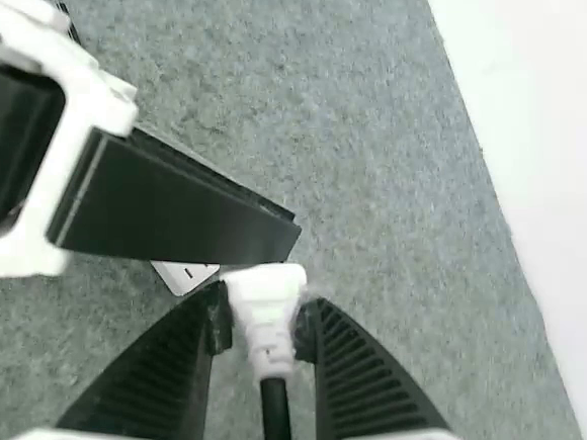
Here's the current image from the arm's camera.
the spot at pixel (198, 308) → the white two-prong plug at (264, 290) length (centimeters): 1.9
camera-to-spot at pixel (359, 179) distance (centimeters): 38.1
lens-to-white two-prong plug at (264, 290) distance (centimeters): 12.6
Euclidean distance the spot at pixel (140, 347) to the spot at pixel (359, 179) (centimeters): 30.1
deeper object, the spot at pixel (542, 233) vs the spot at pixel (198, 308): spot at pixel (542, 233)
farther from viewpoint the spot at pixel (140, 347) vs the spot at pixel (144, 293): spot at pixel (144, 293)
